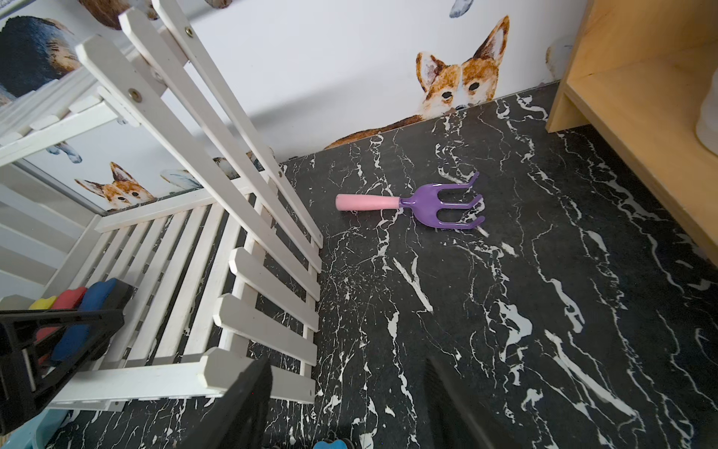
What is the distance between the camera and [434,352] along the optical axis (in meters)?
0.269

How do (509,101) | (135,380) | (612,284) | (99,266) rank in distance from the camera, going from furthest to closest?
(509,101) > (99,266) > (612,284) > (135,380)

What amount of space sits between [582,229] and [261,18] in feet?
1.692

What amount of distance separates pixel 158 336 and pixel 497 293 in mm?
364

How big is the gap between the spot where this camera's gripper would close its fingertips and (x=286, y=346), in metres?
0.169

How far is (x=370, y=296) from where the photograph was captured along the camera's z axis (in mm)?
324

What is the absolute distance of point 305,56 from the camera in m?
0.431

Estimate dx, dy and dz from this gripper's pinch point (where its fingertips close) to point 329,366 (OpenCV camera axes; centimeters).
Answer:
(-2.3, 10.1, 19.9)

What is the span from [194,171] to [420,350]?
264mm

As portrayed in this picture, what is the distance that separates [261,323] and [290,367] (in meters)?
0.130

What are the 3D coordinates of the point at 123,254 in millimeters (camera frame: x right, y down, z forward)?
(-296, 33, 330)

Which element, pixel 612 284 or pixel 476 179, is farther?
pixel 476 179

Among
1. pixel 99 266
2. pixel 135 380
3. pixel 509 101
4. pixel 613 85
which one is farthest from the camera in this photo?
pixel 509 101

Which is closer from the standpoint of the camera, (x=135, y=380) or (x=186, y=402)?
(x=135, y=380)

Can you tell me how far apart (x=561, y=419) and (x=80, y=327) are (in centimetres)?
43.2

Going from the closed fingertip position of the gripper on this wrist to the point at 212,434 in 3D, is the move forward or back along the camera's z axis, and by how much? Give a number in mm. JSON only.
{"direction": "back", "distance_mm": 34}

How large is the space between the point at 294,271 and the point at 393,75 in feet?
1.221

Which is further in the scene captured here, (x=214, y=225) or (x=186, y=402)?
(x=186, y=402)

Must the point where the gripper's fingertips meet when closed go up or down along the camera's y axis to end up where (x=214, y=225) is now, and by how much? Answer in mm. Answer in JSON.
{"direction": "up", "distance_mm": 53}

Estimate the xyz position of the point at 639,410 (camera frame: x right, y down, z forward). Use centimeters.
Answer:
(23.6, 13.7, 20.3)

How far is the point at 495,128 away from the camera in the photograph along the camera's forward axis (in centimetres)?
41.0

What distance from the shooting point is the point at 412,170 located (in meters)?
0.419

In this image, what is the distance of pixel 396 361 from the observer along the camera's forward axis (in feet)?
0.905

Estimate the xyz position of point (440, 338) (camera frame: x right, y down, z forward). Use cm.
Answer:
(10.1, 11.3, 27.4)

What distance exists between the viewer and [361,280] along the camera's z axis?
0.341 meters

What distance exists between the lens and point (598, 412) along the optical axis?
0.687 ft

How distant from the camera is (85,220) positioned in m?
0.348
